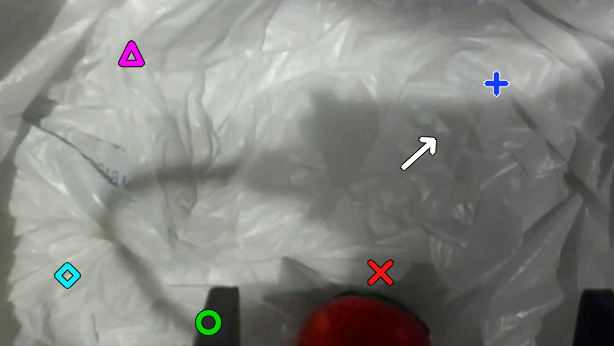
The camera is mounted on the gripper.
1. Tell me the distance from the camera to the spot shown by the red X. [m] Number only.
0.221
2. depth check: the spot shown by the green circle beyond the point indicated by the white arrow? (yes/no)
No
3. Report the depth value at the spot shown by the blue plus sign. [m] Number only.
0.211
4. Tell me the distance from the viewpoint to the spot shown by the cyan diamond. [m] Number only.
0.214
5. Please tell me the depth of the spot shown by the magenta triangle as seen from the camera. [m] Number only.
0.200
